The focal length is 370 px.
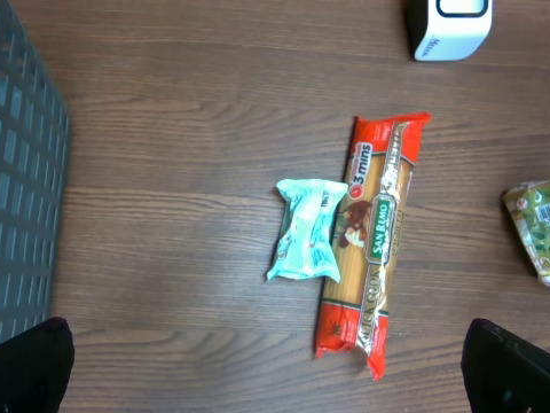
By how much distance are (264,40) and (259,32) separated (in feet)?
0.05

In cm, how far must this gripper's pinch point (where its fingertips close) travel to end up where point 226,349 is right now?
35.4

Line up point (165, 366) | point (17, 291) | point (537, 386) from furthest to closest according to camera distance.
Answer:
point (165, 366), point (17, 291), point (537, 386)

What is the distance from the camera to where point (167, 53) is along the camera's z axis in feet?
1.62

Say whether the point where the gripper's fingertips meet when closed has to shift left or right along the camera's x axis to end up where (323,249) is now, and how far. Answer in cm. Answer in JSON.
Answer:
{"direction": "right", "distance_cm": 5.9}

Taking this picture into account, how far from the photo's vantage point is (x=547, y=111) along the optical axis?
0.55 metres

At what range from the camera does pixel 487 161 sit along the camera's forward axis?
514 millimetres

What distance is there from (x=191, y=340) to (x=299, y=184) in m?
0.22

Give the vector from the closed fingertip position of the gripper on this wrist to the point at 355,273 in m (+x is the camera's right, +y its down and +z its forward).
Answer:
(0.092, 0.040, 0.317)

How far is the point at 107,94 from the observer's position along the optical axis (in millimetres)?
471

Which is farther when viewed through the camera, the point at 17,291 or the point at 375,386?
the point at 375,386

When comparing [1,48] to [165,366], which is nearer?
[1,48]

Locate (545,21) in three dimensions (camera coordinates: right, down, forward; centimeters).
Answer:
(41.7, -28.6, 58.3)

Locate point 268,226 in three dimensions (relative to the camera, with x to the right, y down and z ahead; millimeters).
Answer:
(-8, 25, 457)

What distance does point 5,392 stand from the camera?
7.2cm

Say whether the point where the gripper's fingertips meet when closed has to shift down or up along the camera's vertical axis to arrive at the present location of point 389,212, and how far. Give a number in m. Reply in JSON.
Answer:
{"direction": "up", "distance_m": 0.027}

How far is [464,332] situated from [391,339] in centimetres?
9.3

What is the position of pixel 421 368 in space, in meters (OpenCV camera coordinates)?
(0.171, 0.191, 0.440)

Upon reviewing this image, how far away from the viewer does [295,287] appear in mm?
445

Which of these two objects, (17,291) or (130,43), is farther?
(130,43)

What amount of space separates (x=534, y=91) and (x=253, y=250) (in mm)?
472

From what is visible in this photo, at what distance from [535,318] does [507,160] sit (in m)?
0.21

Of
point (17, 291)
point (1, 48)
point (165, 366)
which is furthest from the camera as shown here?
point (165, 366)

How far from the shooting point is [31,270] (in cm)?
34.4

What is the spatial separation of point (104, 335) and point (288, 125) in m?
0.34

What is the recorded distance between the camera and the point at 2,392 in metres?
0.07

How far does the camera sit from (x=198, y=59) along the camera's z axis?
0.50 metres
